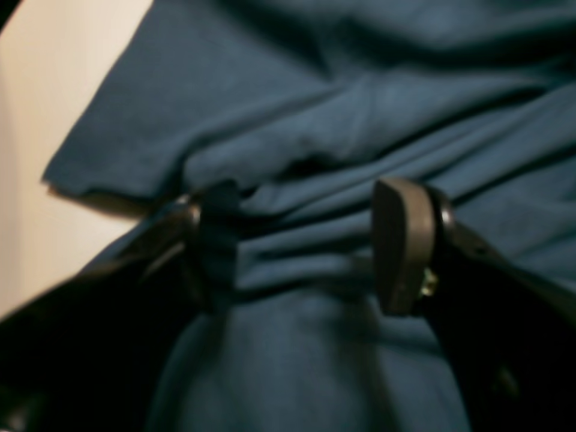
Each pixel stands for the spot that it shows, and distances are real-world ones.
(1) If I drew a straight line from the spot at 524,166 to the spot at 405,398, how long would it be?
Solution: About 116 millimetres, straight-line.
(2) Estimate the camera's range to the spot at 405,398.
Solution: Depth: 132 millimetres.
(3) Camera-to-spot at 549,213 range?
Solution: Approximately 134 millimetres.
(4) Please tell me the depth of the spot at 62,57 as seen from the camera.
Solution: Close to 200 millimetres.
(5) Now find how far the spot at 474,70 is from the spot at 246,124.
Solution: I'd say 114 millimetres.
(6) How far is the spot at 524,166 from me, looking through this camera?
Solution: The camera is 142 millimetres from the spot at 524,166.
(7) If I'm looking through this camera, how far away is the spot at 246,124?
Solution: Looks like 165 millimetres.
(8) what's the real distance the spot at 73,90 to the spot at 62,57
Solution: Roughly 25 millimetres.
